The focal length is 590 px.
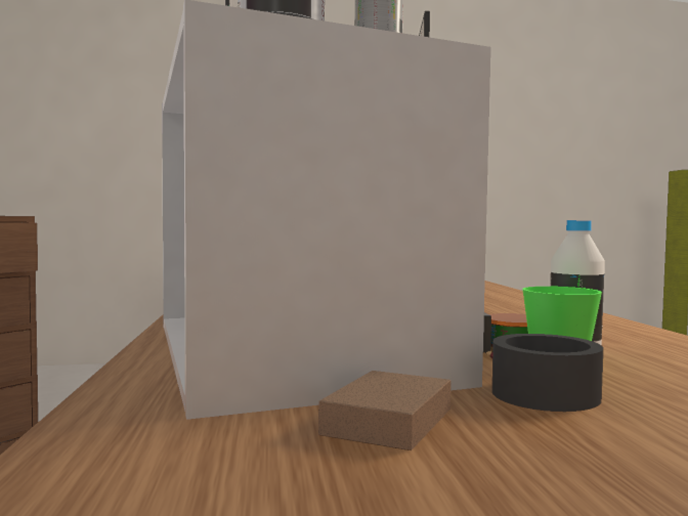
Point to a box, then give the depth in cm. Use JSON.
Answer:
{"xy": [385, 409], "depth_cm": 41.0}

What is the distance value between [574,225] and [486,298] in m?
0.54

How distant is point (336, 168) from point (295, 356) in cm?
16.2

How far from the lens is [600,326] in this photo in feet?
2.32

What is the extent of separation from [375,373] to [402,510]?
0.19 metres

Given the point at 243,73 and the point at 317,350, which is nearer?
the point at 243,73

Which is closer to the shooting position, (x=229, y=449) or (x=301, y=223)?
(x=229, y=449)

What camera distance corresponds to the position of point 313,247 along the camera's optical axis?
495 mm

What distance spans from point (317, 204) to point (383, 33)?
0.521 ft

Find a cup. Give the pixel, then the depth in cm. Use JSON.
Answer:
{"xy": [561, 310], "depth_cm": 62.0}

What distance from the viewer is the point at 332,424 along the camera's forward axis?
42.7 cm

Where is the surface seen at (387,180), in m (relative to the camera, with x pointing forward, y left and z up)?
(0.513, -0.038, 0.068)

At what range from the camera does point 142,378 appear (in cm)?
59.3

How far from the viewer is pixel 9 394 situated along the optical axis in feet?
6.18

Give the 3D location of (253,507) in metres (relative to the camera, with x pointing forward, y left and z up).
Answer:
(0.325, 0.049, -0.136)

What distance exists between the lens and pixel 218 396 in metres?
0.48

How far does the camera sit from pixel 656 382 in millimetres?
572

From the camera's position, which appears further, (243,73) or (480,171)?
(480,171)

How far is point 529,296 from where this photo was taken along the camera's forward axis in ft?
2.12
